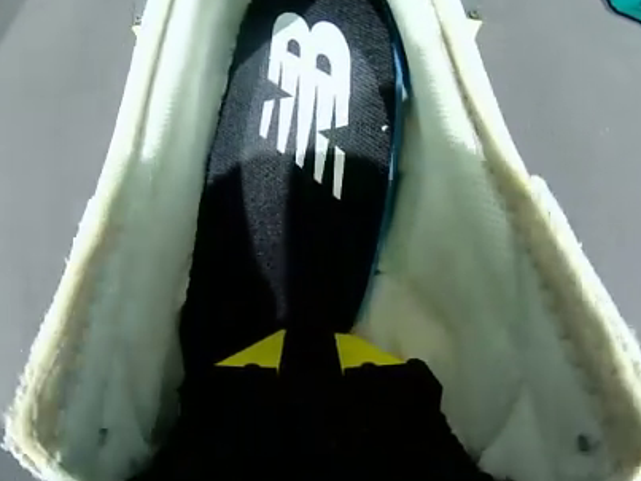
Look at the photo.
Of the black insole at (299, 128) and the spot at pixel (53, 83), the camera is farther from the spot at pixel (53, 83).
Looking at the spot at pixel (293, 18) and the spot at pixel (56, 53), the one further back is the spot at pixel (56, 53).
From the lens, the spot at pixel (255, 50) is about 10.3 cm away.
